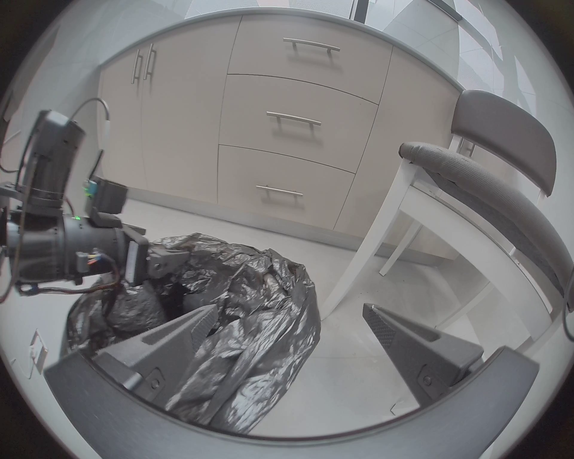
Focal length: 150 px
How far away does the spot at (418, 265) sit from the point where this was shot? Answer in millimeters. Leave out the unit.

696

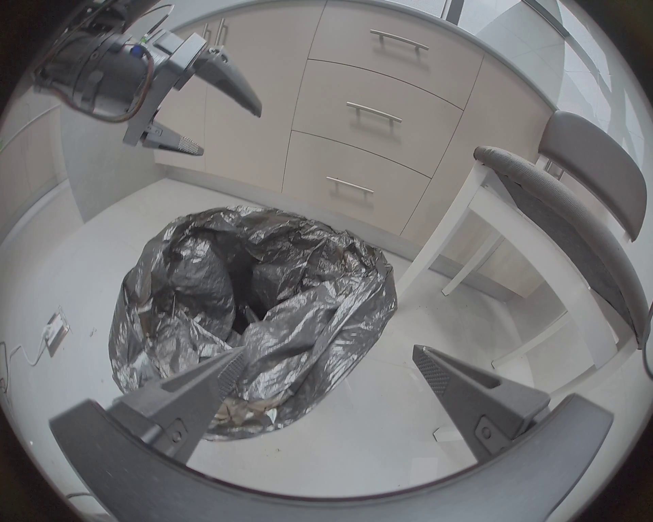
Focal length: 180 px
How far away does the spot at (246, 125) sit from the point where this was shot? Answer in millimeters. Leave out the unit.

465

